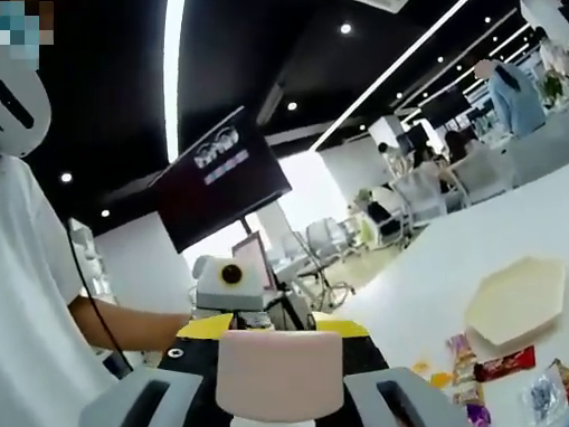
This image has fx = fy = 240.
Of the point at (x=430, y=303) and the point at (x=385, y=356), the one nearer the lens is the point at (x=385, y=356).
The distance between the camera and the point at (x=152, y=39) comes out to 139.7 cm.
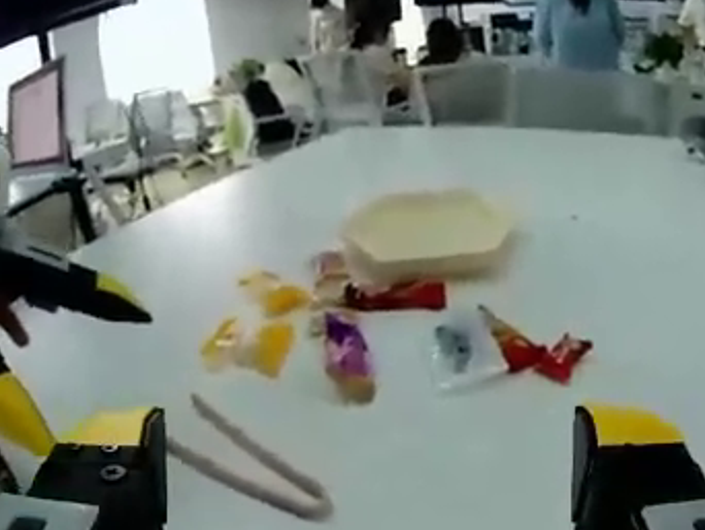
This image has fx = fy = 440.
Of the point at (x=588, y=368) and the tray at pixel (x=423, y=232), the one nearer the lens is the point at (x=588, y=368).
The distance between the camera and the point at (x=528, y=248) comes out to 47.8 cm.
